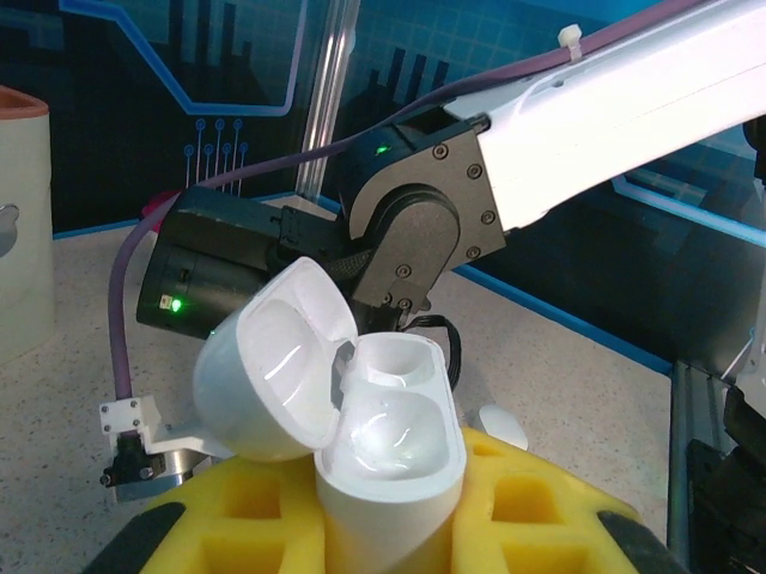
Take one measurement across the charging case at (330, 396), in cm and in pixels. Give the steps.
Real span ≈ 3.9 cm
Edges: (249, 303), (444, 526)
Span in the image = √((444 − 249)² + (526 − 303)²) = 296 px
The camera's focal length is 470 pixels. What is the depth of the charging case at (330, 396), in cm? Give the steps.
Distance from the camera = focal length × real span ÷ span in the image = 470 × 3.9 ÷ 296 = 6.2 cm
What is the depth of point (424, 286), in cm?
20.0
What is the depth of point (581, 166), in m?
0.203
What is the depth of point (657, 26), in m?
0.201
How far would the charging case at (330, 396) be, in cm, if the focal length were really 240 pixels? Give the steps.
Distance from the camera = focal length × real span ÷ span in the image = 240 × 3.9 ÷ 296 = 3.2 cm
